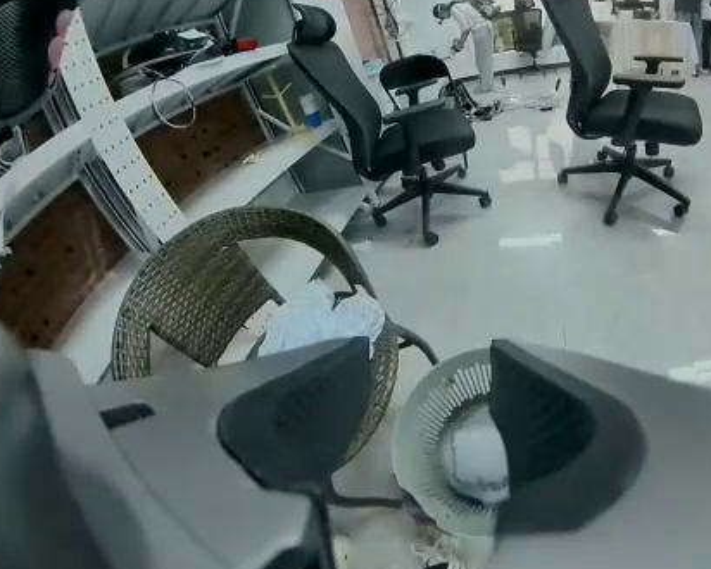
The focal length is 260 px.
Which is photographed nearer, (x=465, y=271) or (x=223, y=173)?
(x=465, y=271)

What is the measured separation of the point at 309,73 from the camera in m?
0.757

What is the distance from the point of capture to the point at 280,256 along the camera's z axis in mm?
1365

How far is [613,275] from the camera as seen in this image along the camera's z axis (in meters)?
0.663

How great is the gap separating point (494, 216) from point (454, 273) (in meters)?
0.400

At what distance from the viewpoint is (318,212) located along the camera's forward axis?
4.975 feet

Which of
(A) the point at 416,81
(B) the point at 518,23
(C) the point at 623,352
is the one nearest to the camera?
(C) the point at 623,352

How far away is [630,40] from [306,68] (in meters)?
2.501

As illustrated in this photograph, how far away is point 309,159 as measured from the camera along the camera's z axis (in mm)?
1574

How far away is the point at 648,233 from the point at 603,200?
291 mm

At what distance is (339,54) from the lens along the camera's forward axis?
0.979 m

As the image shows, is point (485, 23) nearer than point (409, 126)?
No

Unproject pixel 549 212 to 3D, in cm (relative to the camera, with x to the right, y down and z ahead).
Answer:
(90.1, -30.0, 96.1)

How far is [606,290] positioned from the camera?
0.654m

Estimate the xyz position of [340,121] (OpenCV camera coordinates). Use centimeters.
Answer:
(-11.4, -84.3, 121.1)

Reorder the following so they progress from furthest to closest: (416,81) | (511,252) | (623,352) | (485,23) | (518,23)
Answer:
1. (518,23)
2. (485,23)
3. (416,81)
4. (511,252)
5. (623,352)

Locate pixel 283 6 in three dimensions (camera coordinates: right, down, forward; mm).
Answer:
(-476, -1342, 867)

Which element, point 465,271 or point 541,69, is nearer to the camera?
point 465,271

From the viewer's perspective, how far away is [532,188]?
110.5 centimetres

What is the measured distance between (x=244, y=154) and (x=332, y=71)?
842 millimetres

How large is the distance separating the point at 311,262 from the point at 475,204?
89.5 centimetres

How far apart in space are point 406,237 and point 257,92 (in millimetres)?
1276

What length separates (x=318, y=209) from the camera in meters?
1.544
